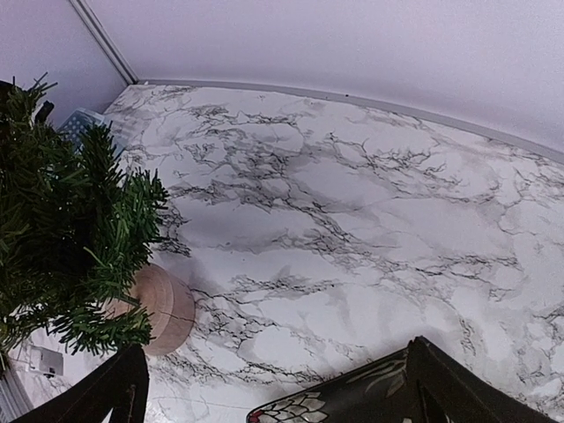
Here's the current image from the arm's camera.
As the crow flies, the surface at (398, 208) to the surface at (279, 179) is 16.3 centimeters.
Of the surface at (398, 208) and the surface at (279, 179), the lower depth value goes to the surface at (398, 208).
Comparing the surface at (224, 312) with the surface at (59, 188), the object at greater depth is the surface at (224, 312).
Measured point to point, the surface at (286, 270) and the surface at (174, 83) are 55.9 centimeters apart.
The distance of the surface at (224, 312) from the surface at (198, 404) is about 11.4 centimeters.
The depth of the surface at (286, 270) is 34.3 centimeters.
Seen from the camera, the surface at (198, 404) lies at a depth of 28.3 centimeters.
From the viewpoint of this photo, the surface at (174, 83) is 66.9 centimeters away.
